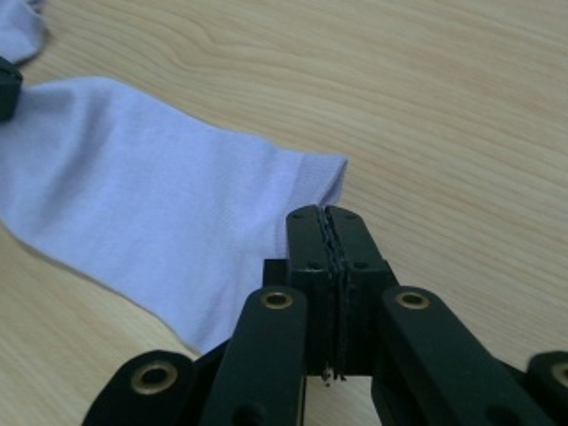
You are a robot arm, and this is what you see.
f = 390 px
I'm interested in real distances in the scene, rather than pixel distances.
What's the as-the-crow-flies distance from the point at [126, 54] to the point at [464, 38]?
20.8 centimeters
closest to cam between the point at [462, 155] and the point at [220, 279]?
the point at [220, 279]
How far back from the lens is the point at [126, 54]?
24.7 centimeters
Of the point at [180, 160] and the point at [464, 38], which one is farther from the camera?
the point at [464, 38]
Distance of the point at [100, 347] from the lens?
15.0 centimeters
If I'm looking through this camera, how far away is the point at [430, 151]?
18.5 centimeters
Quick check: how far is the point at [180, 160] from the point at [430, 151]?
11.9 centimeters
Not the pixel distance, the real one: how far is the point at [220, 279] from the point at [462, 155]?
12.6 centimeters
